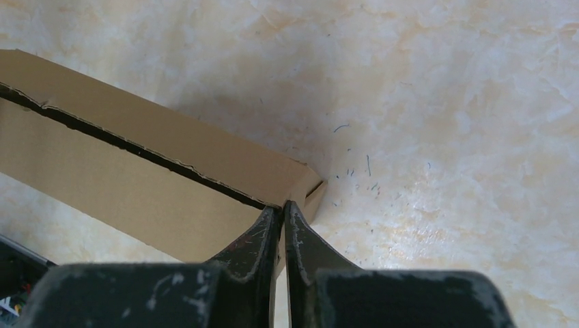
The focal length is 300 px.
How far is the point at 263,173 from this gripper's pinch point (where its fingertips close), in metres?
0.039

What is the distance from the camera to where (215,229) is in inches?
7.33

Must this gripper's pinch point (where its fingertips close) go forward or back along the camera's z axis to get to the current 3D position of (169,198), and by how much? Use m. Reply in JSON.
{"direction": "forward", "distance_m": 0.041}

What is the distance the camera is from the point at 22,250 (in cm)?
49.7

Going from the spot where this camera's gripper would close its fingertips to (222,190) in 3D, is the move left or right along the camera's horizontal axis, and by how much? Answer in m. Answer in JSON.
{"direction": "left", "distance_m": 0.037}

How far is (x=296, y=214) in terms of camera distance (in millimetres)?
121

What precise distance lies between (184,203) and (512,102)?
33.5 cm

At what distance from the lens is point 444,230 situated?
0.335 m

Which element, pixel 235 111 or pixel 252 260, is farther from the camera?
pixel 235 111

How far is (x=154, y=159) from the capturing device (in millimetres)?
189

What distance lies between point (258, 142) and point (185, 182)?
0.197 m

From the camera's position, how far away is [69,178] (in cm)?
20.5

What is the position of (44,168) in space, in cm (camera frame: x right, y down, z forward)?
(-17.6, 0.2, 21.0)

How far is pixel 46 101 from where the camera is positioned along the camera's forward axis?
18.7 cm

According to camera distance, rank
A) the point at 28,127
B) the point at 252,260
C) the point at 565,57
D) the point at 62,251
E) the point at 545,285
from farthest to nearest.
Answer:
the point at 62,251
the point at 545,285
the point at 565,57
the point at 28,127
the point at 252,260

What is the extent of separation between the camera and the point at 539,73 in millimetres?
297

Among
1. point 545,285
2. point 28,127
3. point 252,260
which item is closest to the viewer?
point 252,260

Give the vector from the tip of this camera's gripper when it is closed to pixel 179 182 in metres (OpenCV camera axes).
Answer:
(-0.065, -0.010, 0.037)

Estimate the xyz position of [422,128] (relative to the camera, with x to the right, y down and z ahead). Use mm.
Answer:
(149, -42, 329)

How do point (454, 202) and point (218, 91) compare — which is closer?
point (454, 202)

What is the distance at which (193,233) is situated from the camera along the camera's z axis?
19.1cm

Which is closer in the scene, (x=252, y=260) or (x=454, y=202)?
(x=252, y=260)

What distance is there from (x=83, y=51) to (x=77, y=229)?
27.4 centimetres

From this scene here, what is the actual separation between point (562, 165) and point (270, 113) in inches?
12.61

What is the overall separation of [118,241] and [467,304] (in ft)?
1.682

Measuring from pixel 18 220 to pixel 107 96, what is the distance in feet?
1.533

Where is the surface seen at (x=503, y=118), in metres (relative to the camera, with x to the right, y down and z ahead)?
(0.226, -0.050, 0.309)
